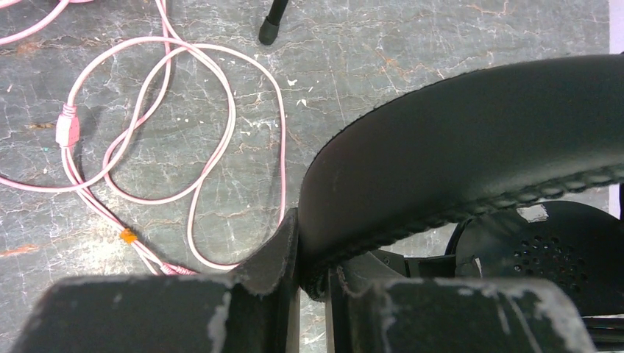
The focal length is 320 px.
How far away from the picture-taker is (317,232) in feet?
0.281

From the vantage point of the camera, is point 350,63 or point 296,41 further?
point 350,63

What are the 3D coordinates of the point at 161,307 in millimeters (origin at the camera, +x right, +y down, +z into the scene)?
(-16, 13, 32)

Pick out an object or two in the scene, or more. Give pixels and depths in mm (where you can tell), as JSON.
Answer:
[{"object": "black headband", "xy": [456, 147], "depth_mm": 66}, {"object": "pink cable", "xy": [184, 140]}]

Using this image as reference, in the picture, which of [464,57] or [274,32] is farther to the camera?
[464,57]

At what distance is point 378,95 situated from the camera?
1.281 ft

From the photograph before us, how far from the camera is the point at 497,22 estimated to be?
0.476 m

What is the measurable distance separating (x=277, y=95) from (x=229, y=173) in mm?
96

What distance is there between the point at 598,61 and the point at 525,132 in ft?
0.075

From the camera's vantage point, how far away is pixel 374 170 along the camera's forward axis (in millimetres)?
76

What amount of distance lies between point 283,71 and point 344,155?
0.938 ft

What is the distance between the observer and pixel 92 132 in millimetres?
279

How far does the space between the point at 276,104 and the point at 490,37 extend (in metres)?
0.352

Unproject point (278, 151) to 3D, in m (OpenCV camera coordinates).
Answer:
(-0.041, -0.027, 0.341)

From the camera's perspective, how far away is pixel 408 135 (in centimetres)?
7.4

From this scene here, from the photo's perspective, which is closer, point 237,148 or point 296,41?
point 237,148

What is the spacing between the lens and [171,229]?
0.299 m

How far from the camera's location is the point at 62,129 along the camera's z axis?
243 millimetres
